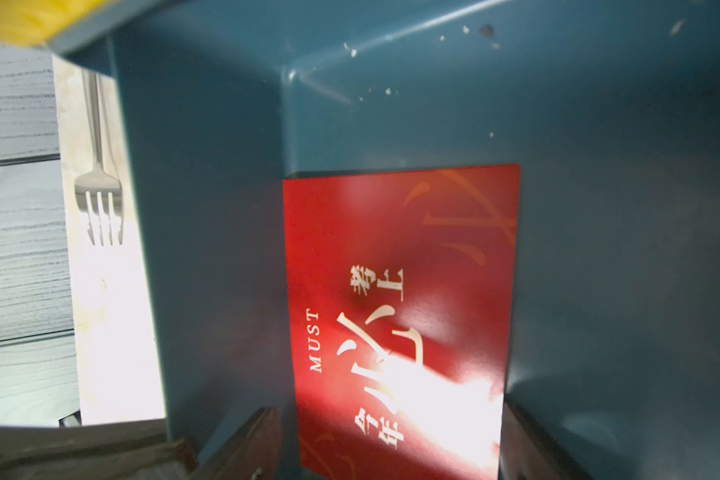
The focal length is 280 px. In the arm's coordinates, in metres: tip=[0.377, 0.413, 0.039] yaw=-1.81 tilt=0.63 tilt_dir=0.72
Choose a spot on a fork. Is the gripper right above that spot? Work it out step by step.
Fork: at (106, 187)
Going straight down, the gripper lands at: (407, 396)
Offset right in the picture ≈ -0.290 m
Offset up in the picture ≈ 0.085 m
Picture right, in the arm's axes = (cos(yaw), sin(yaw)) = (cos(-1.81), sin(-1.81)) = (-0.237, -0.972)
Picture up, in the arm's axes = (-sin(yaw), cos(yaw)) = (0.972, -0.237)
Move = offset right · picture right + offset up · picture up = -0.290 · (-0.237, -0.972) + 0.085 · (0.972, -0.237) = (0.151, 0.262) m
New position = tip + move = (0.377, 0.413) + (0.151, 0.262) = (0.528, 0.675) m
Length of the move = √(0.151² + 0.262²) = 0.302 m
Lined up (within 0.02 m)? 0.302 ≥ 0.02, so no
